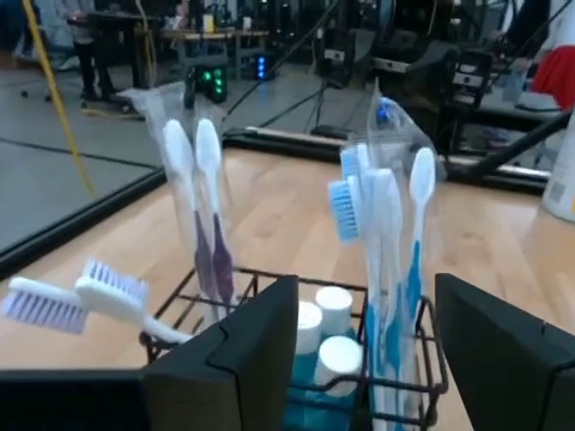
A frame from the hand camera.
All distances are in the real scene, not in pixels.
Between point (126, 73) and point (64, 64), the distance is 99 centimetres.
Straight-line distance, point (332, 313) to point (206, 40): 550 centimetres.
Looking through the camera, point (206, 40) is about 510 centimetres away.
